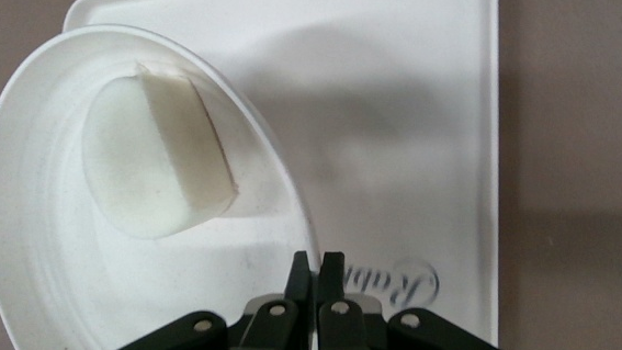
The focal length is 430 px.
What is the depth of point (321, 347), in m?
0.095
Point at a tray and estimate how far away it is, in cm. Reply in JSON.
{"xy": [411, 53], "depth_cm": 20.4}
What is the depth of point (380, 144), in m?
0.215
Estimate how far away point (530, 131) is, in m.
0.185
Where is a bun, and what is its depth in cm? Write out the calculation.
Position in the image: (159, 150)
Edges: (117, 77), (181, 231)
Size in pixels = √((181 - 117)² + (231 - 77)²) = 167 px
Real size ≈ 6.9 cm
Distance from the camera = focal length × real size / size in pixels = 430 × 6.9 / 167 = 17.8 cm
